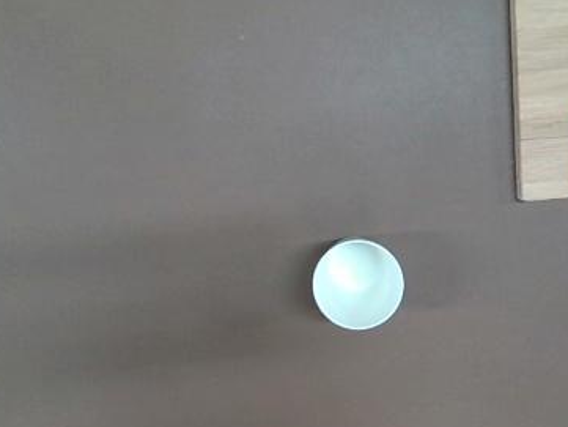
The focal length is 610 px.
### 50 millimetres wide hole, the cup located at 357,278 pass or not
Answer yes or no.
No

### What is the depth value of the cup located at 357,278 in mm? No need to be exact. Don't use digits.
Five hundred fifty-five millimetres

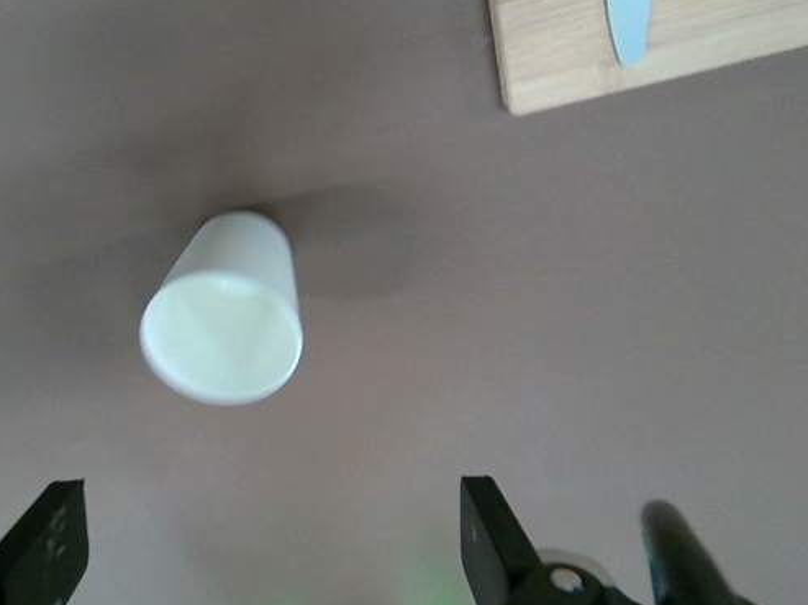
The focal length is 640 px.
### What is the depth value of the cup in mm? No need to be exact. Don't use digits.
Three hundred twenty-three millimetres

